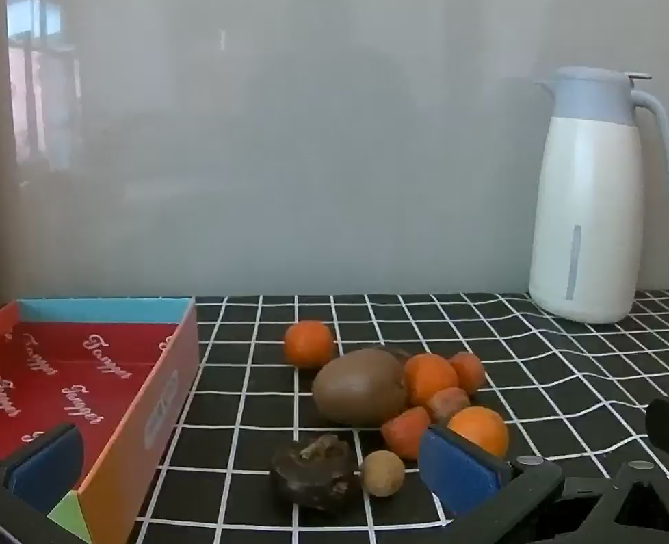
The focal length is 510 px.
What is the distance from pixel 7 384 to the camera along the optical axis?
34.4 centimetres

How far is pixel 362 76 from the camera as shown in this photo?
0.55m

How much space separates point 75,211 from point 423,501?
521mm

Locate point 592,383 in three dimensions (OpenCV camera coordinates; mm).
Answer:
(215, 86, 375)

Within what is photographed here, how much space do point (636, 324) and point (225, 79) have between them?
536 mm

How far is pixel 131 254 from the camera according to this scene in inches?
23.03

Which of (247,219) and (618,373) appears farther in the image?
(247,219)

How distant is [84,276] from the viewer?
588 mm

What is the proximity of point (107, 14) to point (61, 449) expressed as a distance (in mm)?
576

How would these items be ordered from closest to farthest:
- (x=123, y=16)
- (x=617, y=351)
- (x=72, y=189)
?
(x=617, y=351)
(x=123, y=16)
(x=72, y=189)

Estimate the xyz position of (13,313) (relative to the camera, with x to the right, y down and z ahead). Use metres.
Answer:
(-0.267, 0.032, 0.368)

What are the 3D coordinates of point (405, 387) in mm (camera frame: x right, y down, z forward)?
(46, 72, 318)

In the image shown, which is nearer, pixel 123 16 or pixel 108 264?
pixel 123 16

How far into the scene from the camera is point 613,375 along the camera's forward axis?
39.4cm

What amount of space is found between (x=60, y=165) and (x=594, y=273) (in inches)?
24.37

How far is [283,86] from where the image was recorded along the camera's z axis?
549 millimetres

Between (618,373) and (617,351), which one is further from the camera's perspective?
(617,351)

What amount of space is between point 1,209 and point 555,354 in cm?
66.1

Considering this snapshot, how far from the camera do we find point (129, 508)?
216 millimetres

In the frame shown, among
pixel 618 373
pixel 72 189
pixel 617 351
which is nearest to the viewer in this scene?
pixel 618 373

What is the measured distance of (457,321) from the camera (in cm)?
51.1

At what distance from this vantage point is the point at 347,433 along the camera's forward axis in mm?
320

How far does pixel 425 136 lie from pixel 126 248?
378mm
